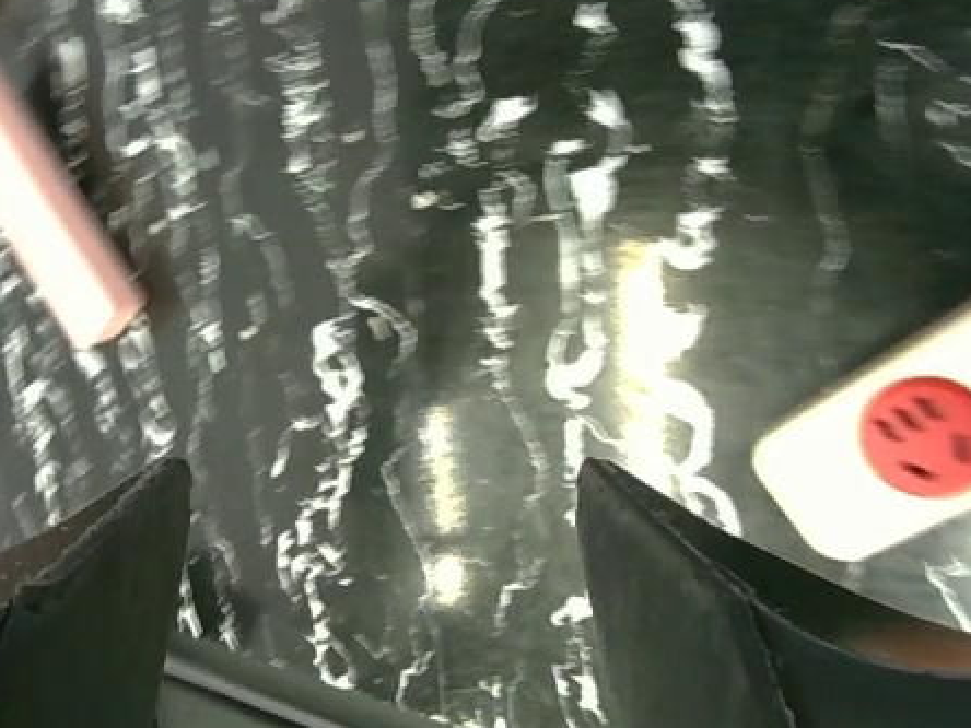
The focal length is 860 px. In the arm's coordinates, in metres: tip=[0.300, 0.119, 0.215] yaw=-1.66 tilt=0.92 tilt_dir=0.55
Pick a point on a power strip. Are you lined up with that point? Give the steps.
Power strip: pixel (963, 416)
Going straight down, the gripper lands at: (738, 334)
Gap right in the image ≈ 0.072 m
Gap up in the image ≈ -0.015 m
Image right, in the arm's axes = (cos(yaw), sin(yaw)) = (cos(-1.66), sin(-1.66)) = (-0.089, -0.996)
Image up, in the arm's axes = (-sin(yaw), cos(yaw)) = (0.996, -0.089)
Move = gap right * image right + gap up * image up = 0.072 * (-0.089, -0.996) + (-0.015) * (0.996, -0.089) = (-0.021, -0.070) m
Target = tip + move = (0.300, 0.119) + (-0.021, -0.070) = (0.279, 0.049) m
Length of the move = sqrt((-0.021)^2 + (-0.070)^2) = 0.073 m
Lined up (within 0.02 m)? 0.073 >= 0.02, so no
